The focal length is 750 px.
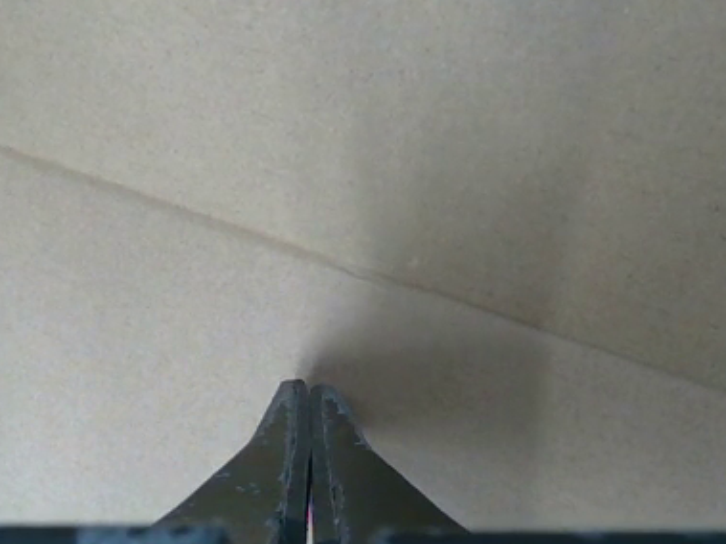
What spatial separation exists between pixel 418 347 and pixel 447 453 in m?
0.02

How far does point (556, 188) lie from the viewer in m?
0.12

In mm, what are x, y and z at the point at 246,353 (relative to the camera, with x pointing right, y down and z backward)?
(-25, 17, -156)

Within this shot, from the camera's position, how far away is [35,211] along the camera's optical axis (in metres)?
0.17

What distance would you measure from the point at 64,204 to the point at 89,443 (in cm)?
5.9

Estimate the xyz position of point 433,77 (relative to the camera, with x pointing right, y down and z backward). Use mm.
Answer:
(12, -33, -128)

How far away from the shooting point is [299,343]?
0.495 feet

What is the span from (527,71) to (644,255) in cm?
3.4

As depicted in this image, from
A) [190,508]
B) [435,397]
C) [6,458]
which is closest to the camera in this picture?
[190,508]

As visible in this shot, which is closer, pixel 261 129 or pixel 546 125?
pixel 546 125

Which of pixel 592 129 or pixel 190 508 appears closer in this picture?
pixel 190 508

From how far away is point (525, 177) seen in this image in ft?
0.41

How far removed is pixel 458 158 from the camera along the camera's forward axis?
0.13m

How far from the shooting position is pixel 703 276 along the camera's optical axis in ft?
0.39

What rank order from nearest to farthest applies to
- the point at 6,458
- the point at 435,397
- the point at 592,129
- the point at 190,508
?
the point at 190,508
the point at 592,129
the point at 435,397
the point at 6,458

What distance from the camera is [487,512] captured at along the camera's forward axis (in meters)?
0.14

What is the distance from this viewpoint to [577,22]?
0.12 metres

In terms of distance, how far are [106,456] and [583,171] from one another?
0.417ft

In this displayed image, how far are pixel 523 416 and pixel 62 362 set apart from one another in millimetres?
111

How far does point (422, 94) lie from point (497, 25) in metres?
0.02

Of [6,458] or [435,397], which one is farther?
[6,458]

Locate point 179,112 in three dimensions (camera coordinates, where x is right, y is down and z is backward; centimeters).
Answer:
(-3.7, -3.2, -15.0)

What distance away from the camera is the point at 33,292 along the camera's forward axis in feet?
0.58
